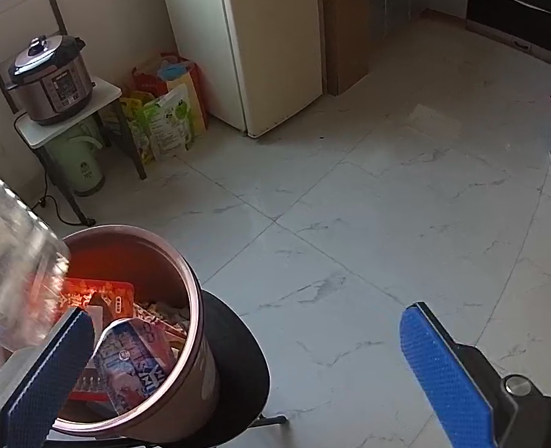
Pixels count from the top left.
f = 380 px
Operator: How far does the point at x=125, y=237 lie from the point of view of this shot? Report lengths in m. Roughly is fine. Tell me briefly.
Robot: About 0.4 m.
Operator: Depth estimate for the point at x=485, y=128, please. Report lengths in m. Roughly is fine. Tell me briefly.
Robot: 1.6 m from the camera.
Operator: In this picture, how far from the camera is the point at x=375, y=243? Report lengths in m. Roughly is fine. Tell me briefly.
Robot: Approximately 1.2 m.
Operator: Please verify whether the lens is less than 0.025 m from the point at x=5, y=446. Return a boolean.
Robot: false
Operator: Report the depth value at the point at x=328, y=205. Report lengths in m. Roughly is fine. Tell me briefly.
Robot: Maybe 1.4 m.
Operator: Going by depth from the camera, is the point at x=123, y=220 the nearer one relative to the point at x=456, y=246? Return a boolean.
Robot: false
Operator: Can you estimate how far the point at x=328, y=205 is from the point at x=456, y=246? Report lengths in m. Roughly is fine. Tell me briefly.
Robot: Close to 0.5 m.
Operator: Could you work out the distance between the point at x=485, y=128 and the point at x=125, y=237? Report lengths in m. Roughly is fine. Tell me briefly.
Robot: Estimated: 1.7 m.
